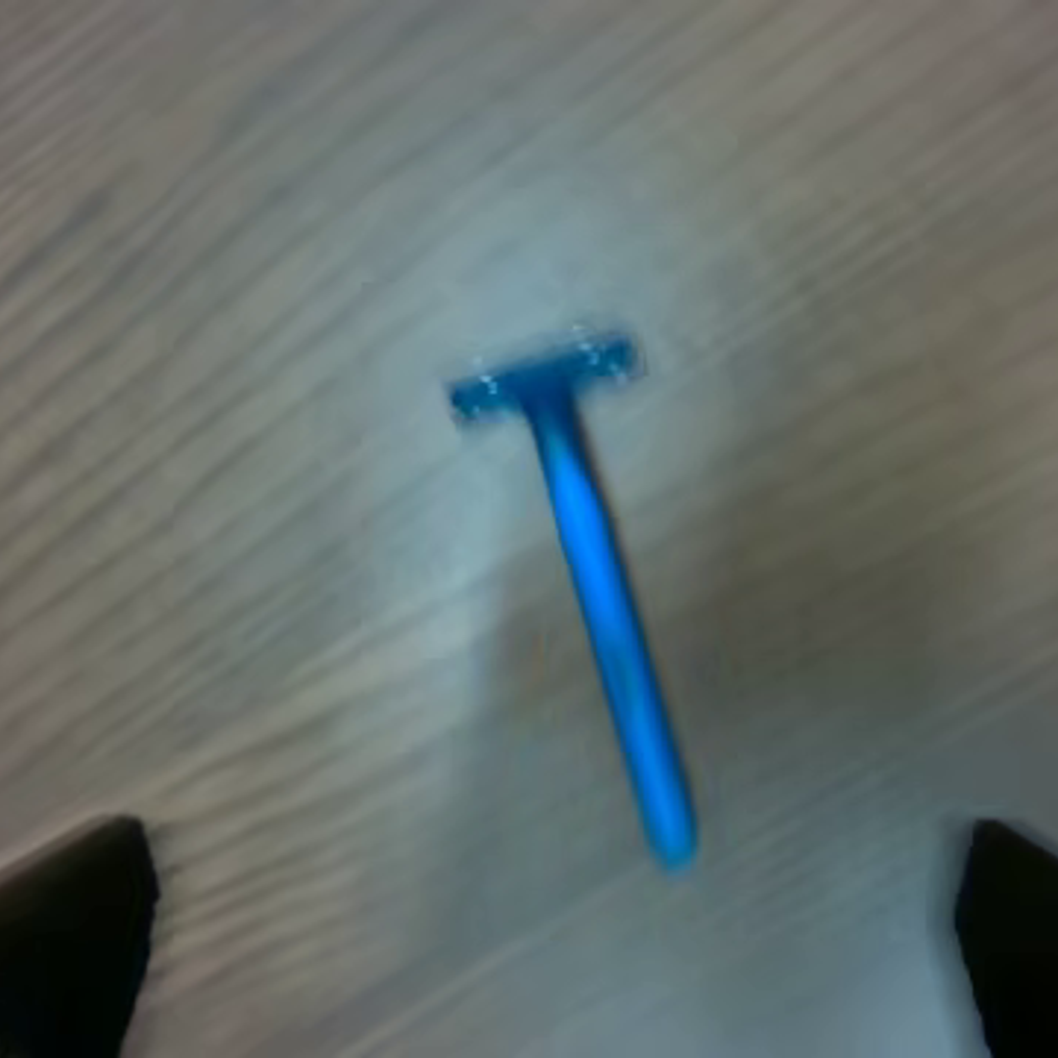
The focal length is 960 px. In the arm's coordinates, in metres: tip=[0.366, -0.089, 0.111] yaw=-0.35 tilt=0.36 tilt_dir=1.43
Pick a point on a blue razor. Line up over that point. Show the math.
Blue razor: pixel (539, 386)
Where the gripper would land: (584, 640)
Offset right in the image ≈ -0.011 m
Offset up in the image ≈ 0.057 m
Image right, in the arm's axes = (cos(yaw), sin(yaw)) = (cos(-0.35), sin(-0.35)) = (0.939, -0.343)
Image up, in the arm's axes = (-sin(yaw), cos(yaw)) = (0.343, 0.939)
Move = offset right × image right + offset up × image up = -0.011 × (0.939, -0.343) + 0.057 × (0.343, 0.939) = (0.009, 0.057) m
Target = tip + move = (0.366, -0.089) + (0.009, 0.057) = (0.375, -0.032) m
Distance to move = √(0.009² + 0.057²) = 0.058 m
Lined up already (within 0.02 m)? 0.058 ≥ 0.02, so no
